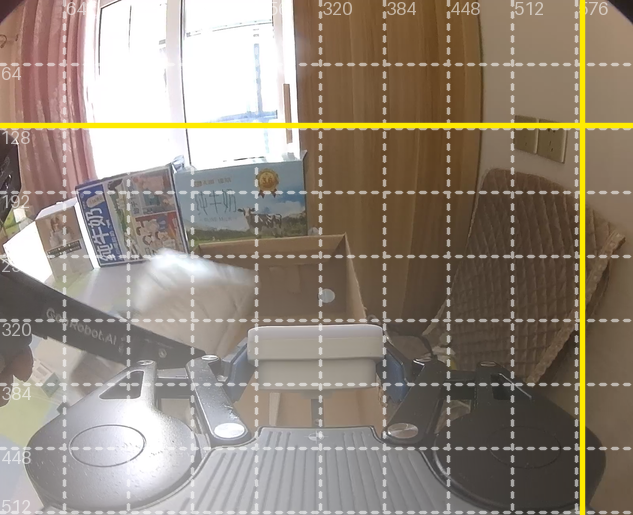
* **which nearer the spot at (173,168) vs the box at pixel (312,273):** box at pixel (312,273)
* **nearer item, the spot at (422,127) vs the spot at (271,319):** spot at (271,319)
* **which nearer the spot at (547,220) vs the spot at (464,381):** spot at (464,381)
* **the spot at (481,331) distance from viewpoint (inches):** 25
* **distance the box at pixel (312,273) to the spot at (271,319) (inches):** 4
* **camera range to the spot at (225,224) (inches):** 23
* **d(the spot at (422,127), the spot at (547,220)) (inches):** 15
